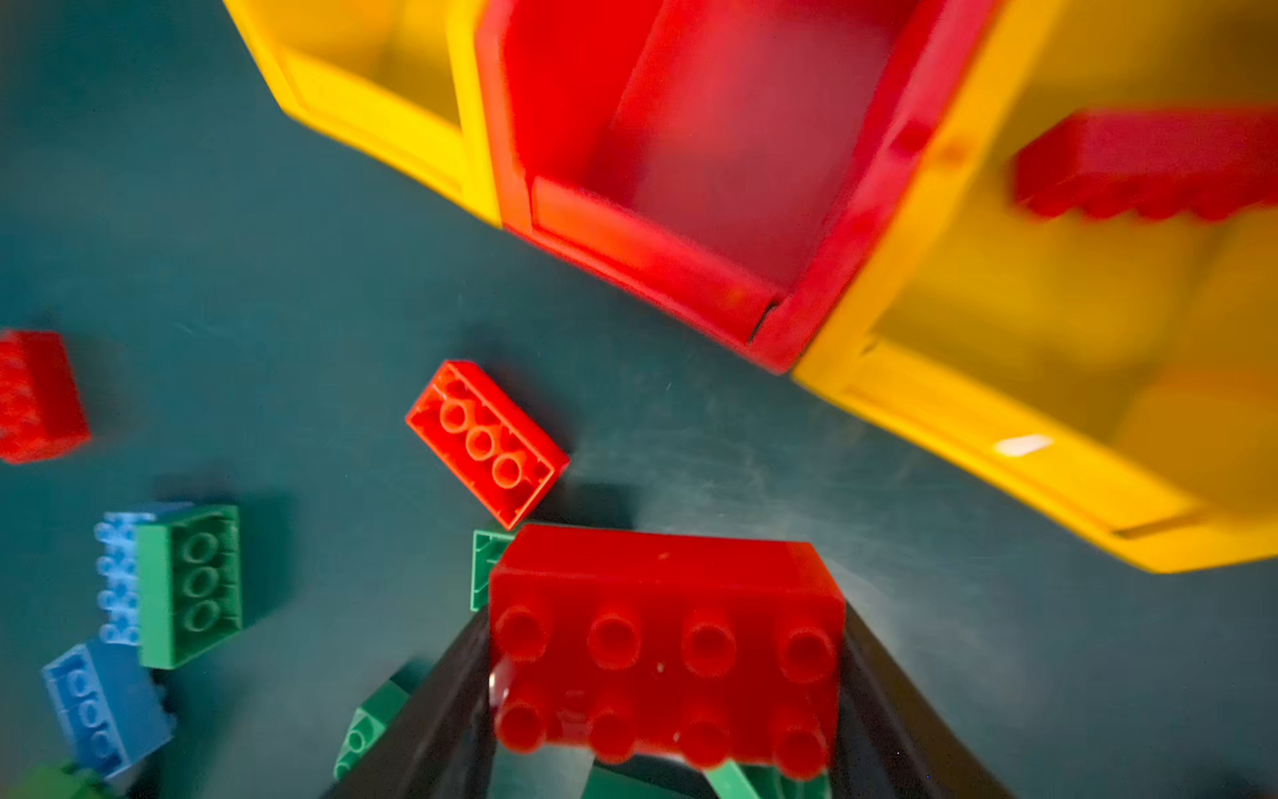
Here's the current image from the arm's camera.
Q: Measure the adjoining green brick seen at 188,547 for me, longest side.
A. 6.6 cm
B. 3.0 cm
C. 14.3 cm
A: A
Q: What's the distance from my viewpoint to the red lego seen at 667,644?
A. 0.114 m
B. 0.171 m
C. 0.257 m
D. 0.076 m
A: D
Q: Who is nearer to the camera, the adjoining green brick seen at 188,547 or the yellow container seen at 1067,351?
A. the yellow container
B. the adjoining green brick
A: A
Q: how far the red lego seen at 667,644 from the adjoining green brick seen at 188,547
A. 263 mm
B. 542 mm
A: A
